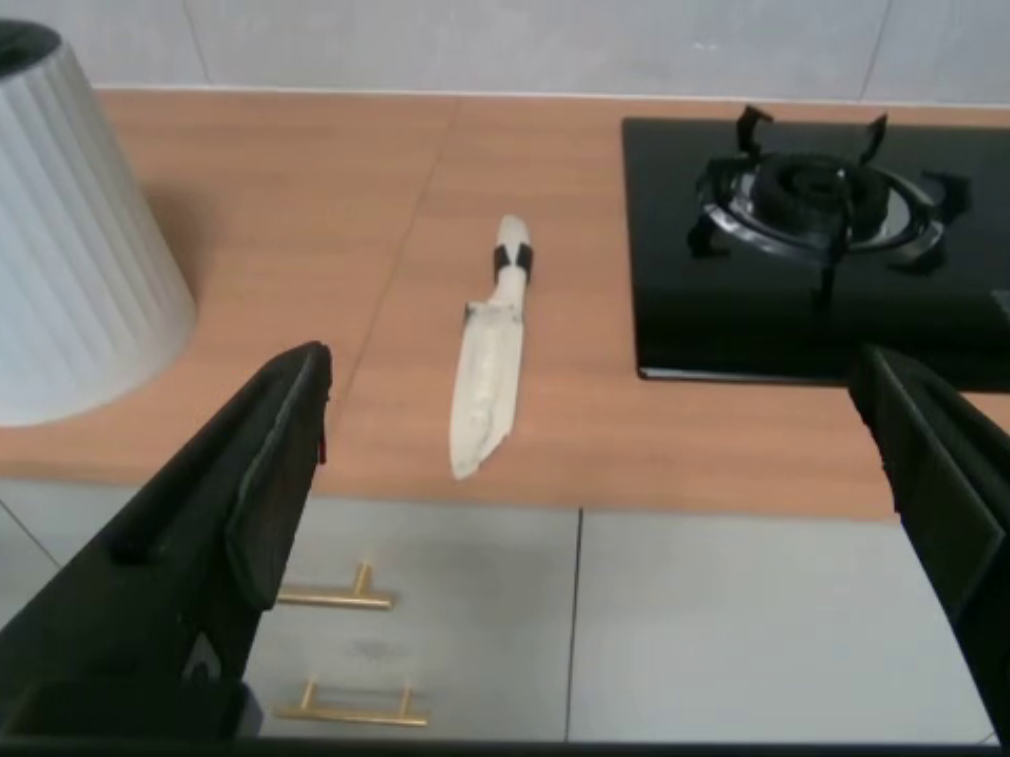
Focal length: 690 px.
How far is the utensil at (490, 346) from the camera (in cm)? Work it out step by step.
Actual span ≈ 3.9 cm
Opposite edges: (463, 344), (520, 350)
Span in pixels = √((520 - 463)² + (350 - 344)²) = 57 px
Distance = focal length × actual span / span in pixels = 690 × 3.9 / 57 = 47.2 cm
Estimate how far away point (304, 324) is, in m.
0.497
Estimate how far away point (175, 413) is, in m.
0.436
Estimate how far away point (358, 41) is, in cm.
78.9
